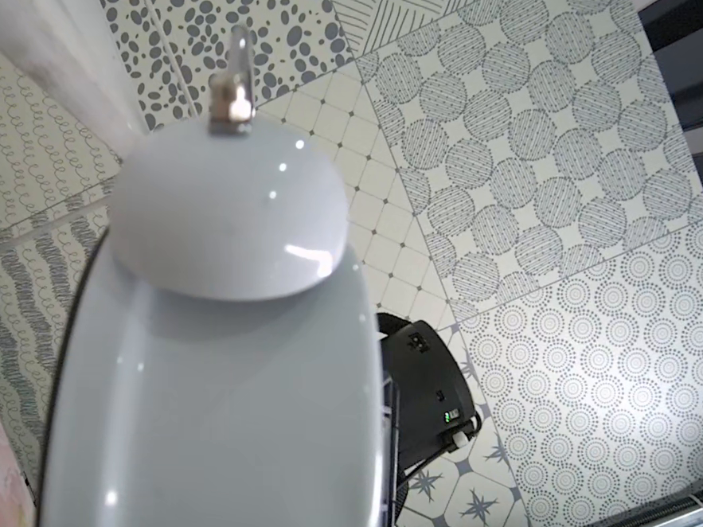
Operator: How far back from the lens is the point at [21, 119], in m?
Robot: 0.665 metres
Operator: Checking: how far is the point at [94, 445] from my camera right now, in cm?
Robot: 6.3 centimetres
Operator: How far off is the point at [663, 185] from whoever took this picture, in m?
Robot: 0.835 metres
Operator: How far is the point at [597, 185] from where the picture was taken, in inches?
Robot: 32.2 inches
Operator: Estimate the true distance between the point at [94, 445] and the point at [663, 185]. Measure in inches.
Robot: 34.7 inches
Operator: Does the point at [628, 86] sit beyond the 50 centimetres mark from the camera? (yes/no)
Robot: Yes
